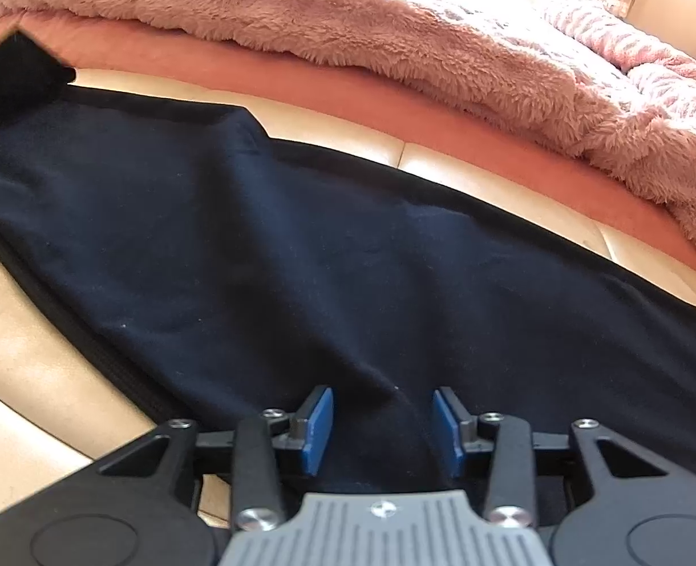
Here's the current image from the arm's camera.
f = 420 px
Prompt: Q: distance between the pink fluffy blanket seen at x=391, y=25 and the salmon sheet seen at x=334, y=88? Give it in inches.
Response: 3.6

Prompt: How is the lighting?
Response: The scene is brightly lit, with the strongest light towards the upper right.

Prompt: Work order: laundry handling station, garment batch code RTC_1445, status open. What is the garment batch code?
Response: The garment batch code is RTC_1445.

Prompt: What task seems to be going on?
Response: The gripper seems to be about to handle or fold a piece of dark fabric.

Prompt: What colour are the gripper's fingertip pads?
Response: Blue

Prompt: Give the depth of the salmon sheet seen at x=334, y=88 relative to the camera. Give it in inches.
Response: 15.0

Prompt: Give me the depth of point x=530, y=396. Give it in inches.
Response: 7.0

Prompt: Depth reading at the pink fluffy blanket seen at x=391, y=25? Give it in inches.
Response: 14.6

